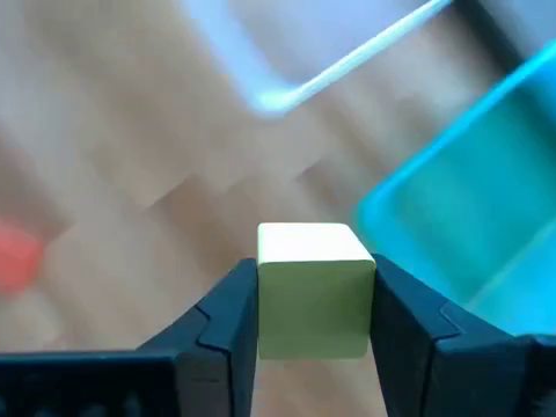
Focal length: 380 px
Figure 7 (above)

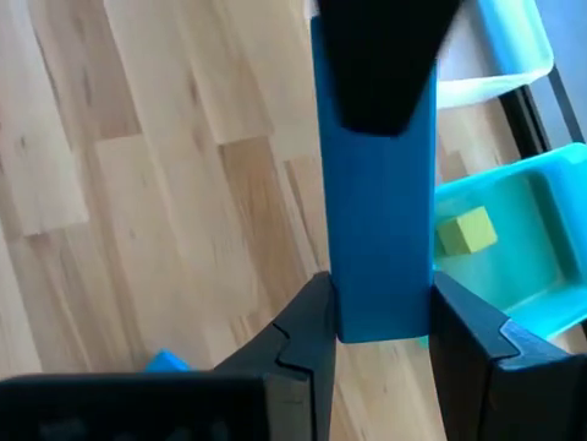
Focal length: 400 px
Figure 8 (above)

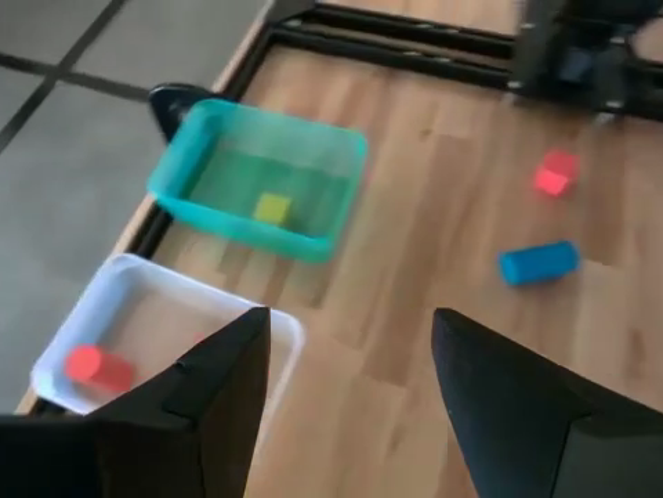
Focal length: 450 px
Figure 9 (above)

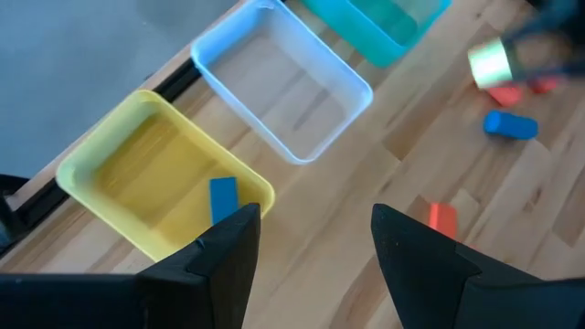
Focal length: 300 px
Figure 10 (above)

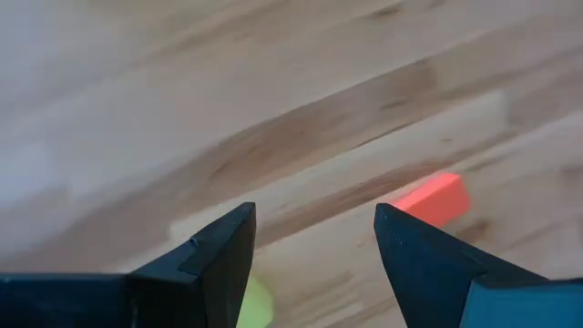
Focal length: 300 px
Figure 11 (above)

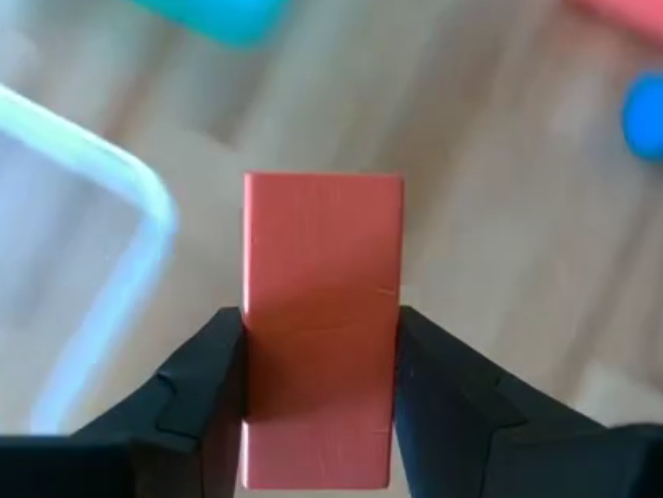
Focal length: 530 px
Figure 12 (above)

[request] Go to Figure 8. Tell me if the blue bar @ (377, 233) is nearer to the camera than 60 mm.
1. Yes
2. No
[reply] 2
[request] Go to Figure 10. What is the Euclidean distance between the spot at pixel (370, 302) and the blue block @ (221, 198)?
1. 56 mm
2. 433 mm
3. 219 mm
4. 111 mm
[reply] 3
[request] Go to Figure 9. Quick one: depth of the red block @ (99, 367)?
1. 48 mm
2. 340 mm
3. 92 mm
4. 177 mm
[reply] 2
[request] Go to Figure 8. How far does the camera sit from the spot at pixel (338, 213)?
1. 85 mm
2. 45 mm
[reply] 1
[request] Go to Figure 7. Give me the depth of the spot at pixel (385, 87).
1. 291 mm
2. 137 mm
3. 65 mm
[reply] 1
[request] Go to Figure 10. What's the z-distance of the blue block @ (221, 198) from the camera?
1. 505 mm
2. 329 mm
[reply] 2
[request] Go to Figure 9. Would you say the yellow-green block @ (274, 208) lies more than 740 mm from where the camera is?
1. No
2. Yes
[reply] 1
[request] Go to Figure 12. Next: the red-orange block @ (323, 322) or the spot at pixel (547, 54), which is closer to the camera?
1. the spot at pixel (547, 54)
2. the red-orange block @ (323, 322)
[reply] 2
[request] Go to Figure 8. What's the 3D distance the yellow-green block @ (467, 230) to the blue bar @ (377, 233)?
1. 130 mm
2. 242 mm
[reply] 2
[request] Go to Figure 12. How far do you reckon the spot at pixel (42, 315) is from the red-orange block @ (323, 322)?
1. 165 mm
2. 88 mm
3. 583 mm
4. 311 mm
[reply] 1
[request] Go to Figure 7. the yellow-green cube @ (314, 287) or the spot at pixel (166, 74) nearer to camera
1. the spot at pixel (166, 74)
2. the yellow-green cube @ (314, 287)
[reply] 2
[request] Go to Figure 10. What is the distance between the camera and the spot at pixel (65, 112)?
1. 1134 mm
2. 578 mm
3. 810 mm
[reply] 1
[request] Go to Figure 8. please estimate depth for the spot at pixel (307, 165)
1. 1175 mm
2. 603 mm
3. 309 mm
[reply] 3
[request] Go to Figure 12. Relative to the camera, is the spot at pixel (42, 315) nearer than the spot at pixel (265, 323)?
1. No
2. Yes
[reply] 1
